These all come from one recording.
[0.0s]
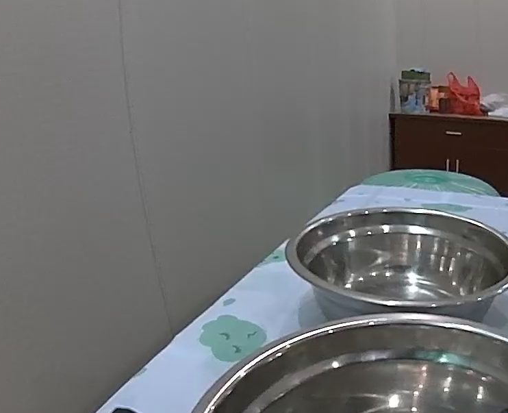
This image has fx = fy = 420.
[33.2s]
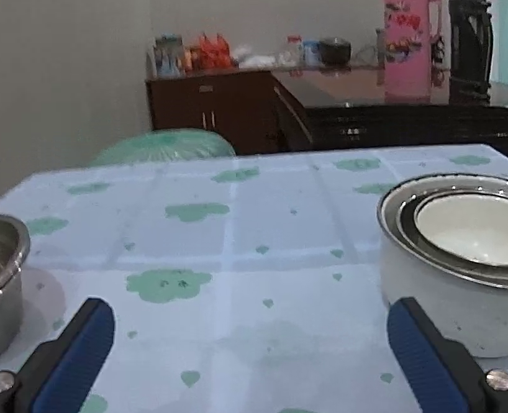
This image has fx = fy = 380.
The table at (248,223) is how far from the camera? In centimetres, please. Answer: From the lens, the table at (248,223) is about 37.8 centimeters away.
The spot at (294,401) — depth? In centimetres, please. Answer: Seen from the camera, the spot at (294,401) lies at a depth of 18.4 centimeters.
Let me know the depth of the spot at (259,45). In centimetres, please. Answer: Looking through the camera, the spot at (259,45) is about 271.9 centimeters away.
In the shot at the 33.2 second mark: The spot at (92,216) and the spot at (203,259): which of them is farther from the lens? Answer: Comparing the spot at (203,259) and the spot at (92,216), the more distant object is the spot at (92,216).
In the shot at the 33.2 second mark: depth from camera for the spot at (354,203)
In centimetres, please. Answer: The depth of the spot at (354,203) is 40.0 centimeters.
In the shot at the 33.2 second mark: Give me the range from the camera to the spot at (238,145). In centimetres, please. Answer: The distance between the lens and the spot at (238,145) is 267.6 centimeters.
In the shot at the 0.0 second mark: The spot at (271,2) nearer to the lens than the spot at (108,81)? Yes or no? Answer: No
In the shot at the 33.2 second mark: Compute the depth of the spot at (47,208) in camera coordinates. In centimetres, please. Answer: The range from the camera to the spot at (47,208) is 44.0 centimeters.
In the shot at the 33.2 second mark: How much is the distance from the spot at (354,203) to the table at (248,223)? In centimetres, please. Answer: Measured point to point, the spot at (354,203) and the table at (248,223) are 11.8 centimeters apart.
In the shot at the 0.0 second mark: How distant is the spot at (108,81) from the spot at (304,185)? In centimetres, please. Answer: The distance from the spot at (304,185) to the spot at (108,81) is 78.5 centimeters.
